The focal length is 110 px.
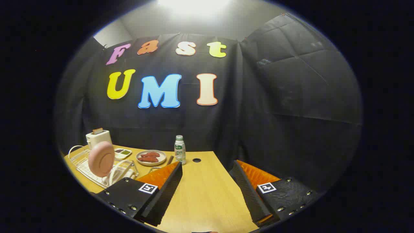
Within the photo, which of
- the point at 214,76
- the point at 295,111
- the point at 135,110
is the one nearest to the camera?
the point at 295,111

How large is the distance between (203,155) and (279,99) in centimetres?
65.6

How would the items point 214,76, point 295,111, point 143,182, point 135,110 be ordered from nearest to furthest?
point 143,182
point 295,111
point 135,110
point 214,76

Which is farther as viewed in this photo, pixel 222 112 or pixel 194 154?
pixel 222 112

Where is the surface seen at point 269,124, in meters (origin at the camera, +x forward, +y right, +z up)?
(0.626, 0.389, -0.031)

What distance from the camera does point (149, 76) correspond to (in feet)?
2.322

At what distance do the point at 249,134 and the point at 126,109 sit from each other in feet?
3.381

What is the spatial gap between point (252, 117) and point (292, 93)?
0.377m

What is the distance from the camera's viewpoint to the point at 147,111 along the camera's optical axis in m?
0.717

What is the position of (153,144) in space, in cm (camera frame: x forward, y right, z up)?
(72.7, -44.4, -21.0)

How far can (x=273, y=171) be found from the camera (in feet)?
1.720

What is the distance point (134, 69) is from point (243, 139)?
1208 millimetres

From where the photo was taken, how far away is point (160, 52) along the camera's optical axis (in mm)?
713

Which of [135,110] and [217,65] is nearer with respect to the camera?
[135,110]

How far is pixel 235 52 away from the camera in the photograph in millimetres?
841

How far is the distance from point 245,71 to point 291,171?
3.153 feet

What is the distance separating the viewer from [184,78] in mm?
784

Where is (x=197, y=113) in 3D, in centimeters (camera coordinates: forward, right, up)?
(81.4, -9.5, 6.8)

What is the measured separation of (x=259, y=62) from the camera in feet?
2.137

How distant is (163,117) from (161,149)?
29.2 centimetres

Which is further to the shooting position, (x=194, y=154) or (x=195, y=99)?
(x=195, y=99)

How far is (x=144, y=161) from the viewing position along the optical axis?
0.499 metres

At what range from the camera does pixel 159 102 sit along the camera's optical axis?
0.739 meters
